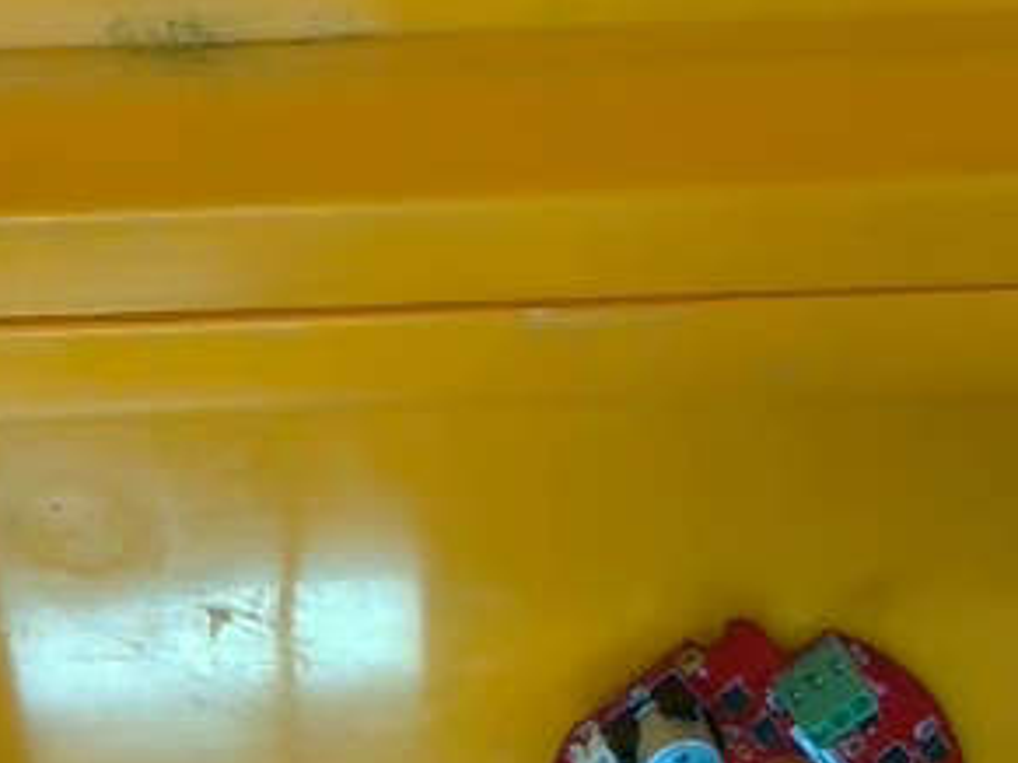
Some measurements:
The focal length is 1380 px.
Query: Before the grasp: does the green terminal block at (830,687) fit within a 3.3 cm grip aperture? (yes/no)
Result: yes
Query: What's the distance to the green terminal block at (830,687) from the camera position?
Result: Close to 0.271 m.
